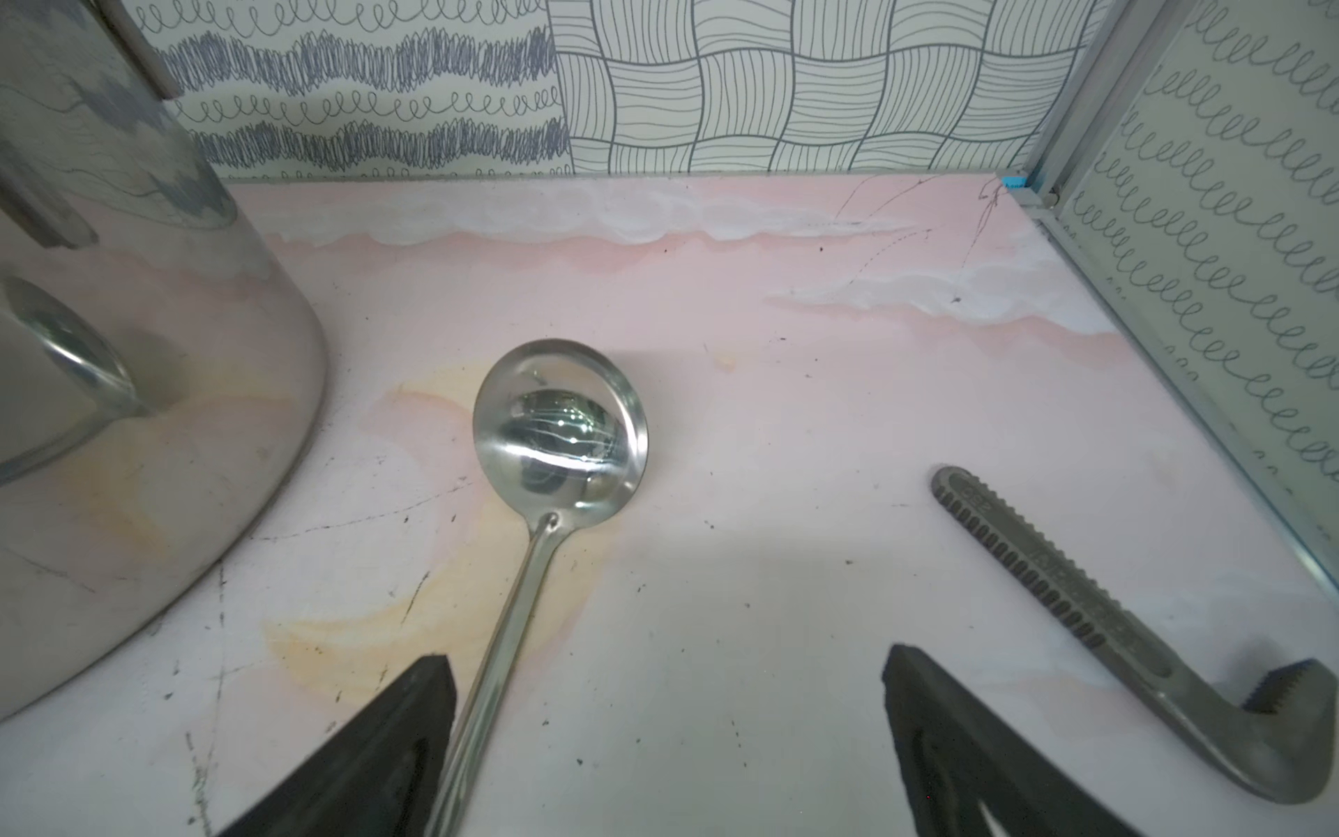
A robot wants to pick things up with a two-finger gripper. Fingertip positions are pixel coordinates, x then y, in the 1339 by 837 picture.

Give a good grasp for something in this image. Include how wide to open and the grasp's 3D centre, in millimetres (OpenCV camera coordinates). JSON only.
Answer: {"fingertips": [[466, 423], [665, 432]], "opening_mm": 84, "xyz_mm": [-41, 7, 195]}

